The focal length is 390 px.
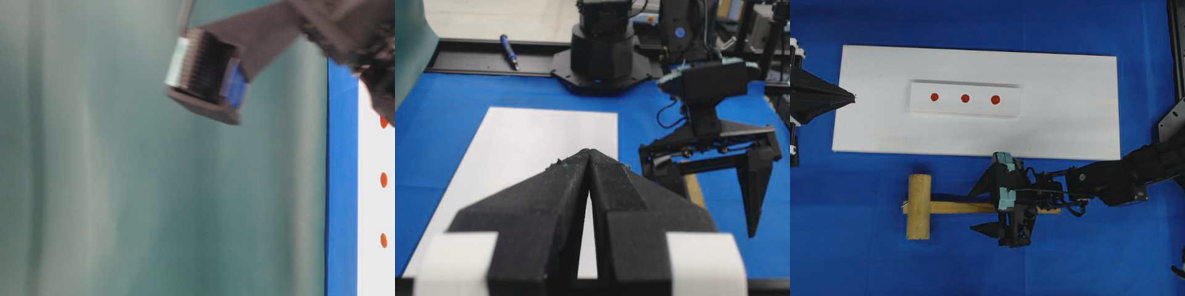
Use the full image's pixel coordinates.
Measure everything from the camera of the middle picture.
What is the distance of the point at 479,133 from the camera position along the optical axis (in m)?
0.62

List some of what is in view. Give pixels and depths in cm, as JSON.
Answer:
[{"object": "board", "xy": [549, 142], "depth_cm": 60.8}]

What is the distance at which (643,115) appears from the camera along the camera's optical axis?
0.69 metres

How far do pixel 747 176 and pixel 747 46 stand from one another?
2.208ft

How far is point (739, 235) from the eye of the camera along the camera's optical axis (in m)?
0.10

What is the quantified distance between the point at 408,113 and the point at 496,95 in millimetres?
153

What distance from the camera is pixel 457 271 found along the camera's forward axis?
0.05 meters

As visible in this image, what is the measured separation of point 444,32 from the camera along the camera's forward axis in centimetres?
291.9

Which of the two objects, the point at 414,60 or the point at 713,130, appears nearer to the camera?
the point at 713,130

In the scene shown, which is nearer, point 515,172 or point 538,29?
point 515,172

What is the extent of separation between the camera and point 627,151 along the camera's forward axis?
0.60 metres

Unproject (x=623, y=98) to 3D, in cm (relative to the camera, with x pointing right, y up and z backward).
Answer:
(7.0, 8.7, -73.1)

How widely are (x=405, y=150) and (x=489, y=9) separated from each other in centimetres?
308.1

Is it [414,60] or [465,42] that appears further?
[465,42]

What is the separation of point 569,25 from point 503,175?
3106 millimetres

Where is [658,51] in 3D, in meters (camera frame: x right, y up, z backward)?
(0.166, 0.215, -0.901)

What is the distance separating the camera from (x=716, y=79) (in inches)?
13.99

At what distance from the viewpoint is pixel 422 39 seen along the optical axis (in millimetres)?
829
